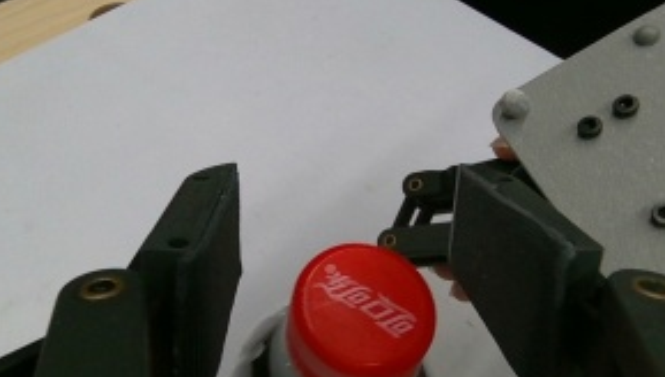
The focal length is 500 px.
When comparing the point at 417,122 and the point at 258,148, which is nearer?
the point at 258,148

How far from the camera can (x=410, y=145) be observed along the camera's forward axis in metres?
0.373

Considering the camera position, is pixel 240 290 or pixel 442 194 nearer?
pixel 442 194

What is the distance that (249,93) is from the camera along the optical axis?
0.380 m

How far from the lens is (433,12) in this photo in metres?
0.474

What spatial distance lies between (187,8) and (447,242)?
0.351 meters

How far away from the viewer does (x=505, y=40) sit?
46.5 cm

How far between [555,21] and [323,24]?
0.286 metres

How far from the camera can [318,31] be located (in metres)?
0.433

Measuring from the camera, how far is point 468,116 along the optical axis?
15.73 inches

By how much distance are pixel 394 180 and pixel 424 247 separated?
0.595ft

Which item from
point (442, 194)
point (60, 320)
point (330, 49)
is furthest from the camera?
point (330, 49)

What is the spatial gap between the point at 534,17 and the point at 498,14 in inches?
1.54

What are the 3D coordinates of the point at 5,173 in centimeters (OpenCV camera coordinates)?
(-21.1, -1.0, 31.0)

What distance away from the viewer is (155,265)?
0.254 ft

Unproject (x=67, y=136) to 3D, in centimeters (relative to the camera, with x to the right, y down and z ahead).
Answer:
(-18.1, -3.5, 33.3)

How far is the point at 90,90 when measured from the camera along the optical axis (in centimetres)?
35.8
